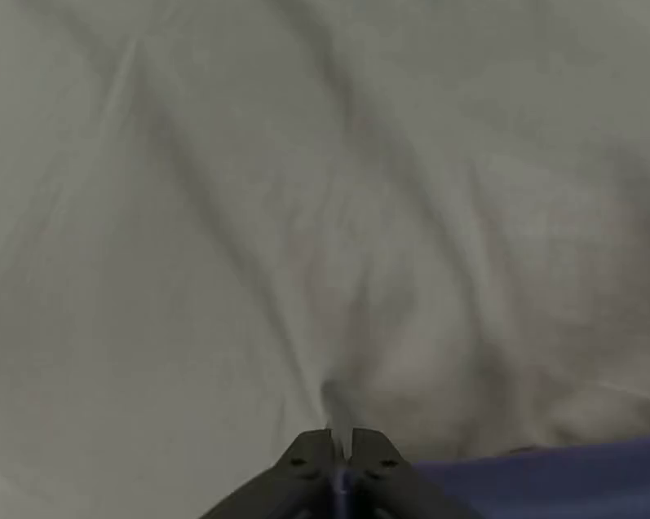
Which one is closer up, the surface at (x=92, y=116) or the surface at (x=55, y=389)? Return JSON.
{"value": "surface at (x=55, y=389)"}
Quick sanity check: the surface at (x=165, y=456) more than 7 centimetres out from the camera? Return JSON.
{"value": true}
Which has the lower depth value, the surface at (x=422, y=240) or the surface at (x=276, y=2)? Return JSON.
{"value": "surface at (x=422, y=240)"}
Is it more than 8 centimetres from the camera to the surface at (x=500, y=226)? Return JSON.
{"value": true}
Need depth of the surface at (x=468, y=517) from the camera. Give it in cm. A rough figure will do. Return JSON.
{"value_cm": 7}
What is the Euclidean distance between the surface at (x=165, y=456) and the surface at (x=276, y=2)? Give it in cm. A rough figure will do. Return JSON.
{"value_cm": 22}
